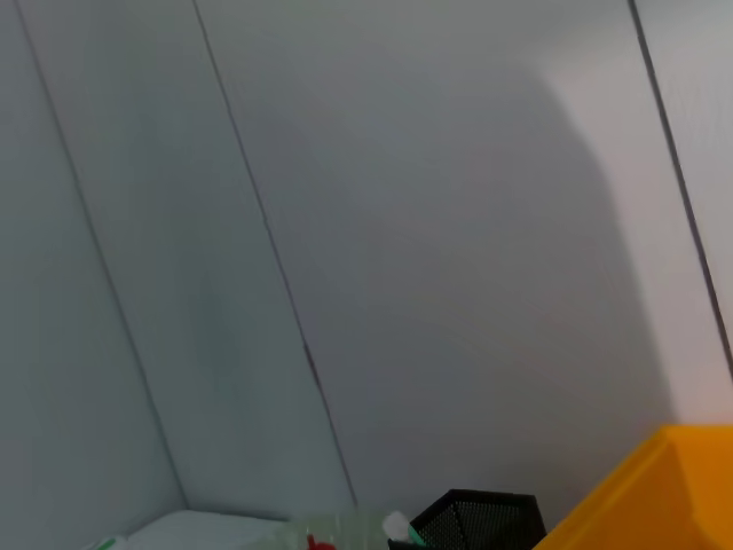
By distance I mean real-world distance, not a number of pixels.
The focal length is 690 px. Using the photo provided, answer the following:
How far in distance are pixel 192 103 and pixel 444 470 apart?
45.6cm

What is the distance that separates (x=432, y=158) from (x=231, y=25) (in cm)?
26.1

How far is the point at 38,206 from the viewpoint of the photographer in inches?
37.18

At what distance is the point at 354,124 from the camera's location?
594 millimetres

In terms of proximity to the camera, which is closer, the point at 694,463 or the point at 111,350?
the point at 694,463

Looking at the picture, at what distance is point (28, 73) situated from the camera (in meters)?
0.961

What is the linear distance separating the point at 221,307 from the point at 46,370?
0.289m

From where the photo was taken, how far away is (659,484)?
17.00 inches

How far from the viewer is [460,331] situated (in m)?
0.576

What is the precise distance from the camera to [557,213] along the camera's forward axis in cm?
49.1

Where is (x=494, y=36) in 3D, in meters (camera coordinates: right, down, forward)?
(0.084, -0.168, 0.488)

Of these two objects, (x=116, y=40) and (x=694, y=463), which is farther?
(x=116, y=40)

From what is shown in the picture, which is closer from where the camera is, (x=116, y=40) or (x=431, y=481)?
(x=431, y=481)

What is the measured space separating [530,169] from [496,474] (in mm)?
264

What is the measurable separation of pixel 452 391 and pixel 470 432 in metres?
0.038

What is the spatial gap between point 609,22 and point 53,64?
0.773m

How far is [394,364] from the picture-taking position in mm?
639

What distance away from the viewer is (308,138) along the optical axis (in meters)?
0.636

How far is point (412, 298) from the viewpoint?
60.2 cm

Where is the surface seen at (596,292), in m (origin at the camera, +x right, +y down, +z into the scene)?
(0.155, 0.011, 0.488)

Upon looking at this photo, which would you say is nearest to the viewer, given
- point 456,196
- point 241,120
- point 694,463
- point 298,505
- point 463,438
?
point 694,463

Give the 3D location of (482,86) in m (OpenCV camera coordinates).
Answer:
(0.079, -0.138, 0.504)

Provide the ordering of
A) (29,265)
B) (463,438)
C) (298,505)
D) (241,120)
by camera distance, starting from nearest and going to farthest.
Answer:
(463,438) → (241,120) → (298,505) → (29,265)
